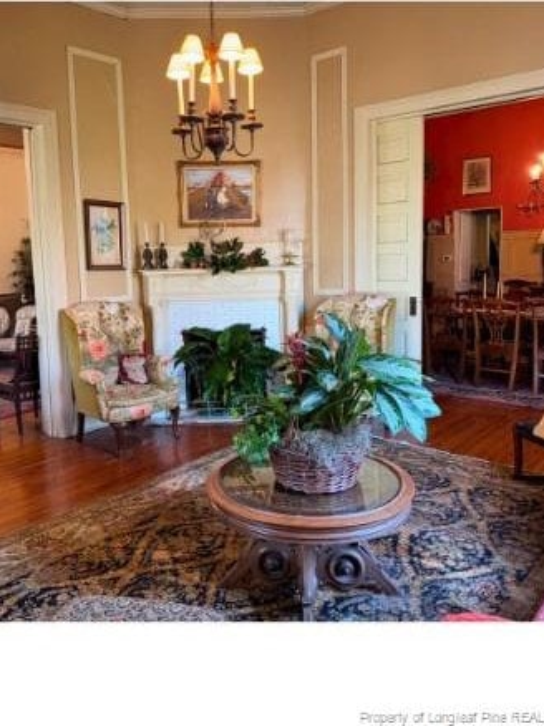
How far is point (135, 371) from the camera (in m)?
5.129
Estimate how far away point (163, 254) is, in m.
5.729
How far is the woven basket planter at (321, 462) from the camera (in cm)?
235.4
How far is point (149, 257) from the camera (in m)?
5.695
